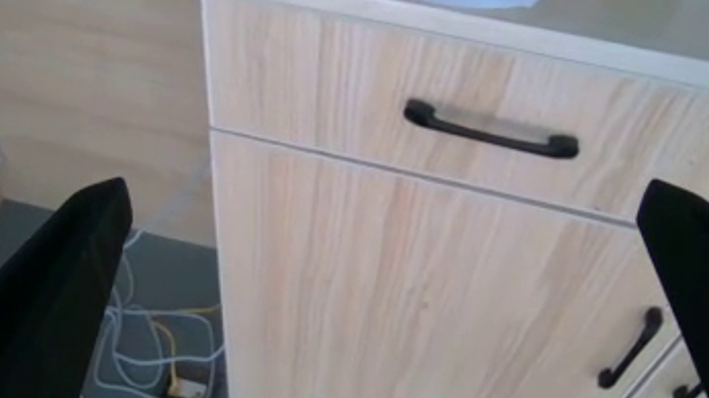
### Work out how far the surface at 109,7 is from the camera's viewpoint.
1.08 metres.

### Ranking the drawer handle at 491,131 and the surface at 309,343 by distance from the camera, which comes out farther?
The surface at 309,343.

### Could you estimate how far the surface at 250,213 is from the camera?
0.64 metres.

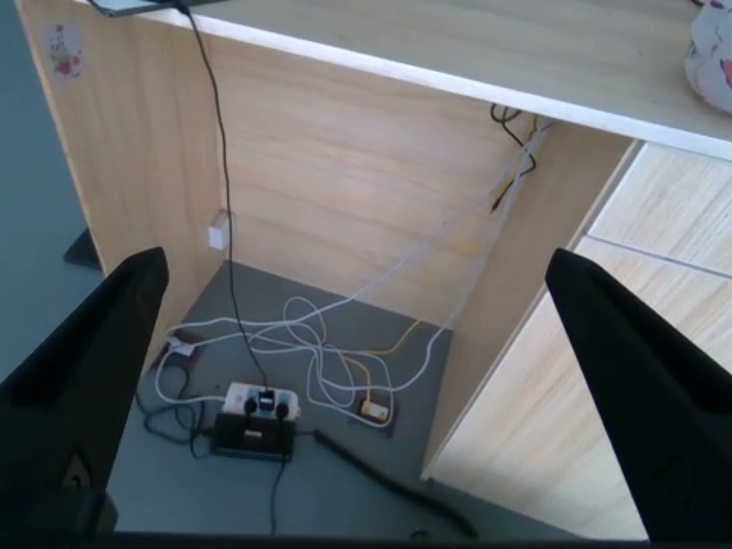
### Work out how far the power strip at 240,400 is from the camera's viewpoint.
1.23 metres.

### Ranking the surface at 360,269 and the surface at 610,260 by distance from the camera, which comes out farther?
The surface at 360,269.

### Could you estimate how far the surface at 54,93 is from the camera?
0.71 metres.

